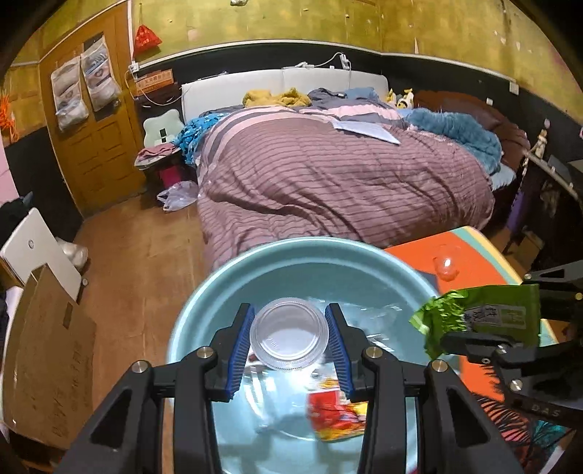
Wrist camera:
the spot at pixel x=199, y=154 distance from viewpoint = 101 centimeters
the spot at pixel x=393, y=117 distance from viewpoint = 104 centimeters
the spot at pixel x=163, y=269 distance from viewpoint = 110 centimeters
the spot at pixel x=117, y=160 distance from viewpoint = 152 centimeters
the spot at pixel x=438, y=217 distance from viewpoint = 63 centimeters
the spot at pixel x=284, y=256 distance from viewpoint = 26 centimeters
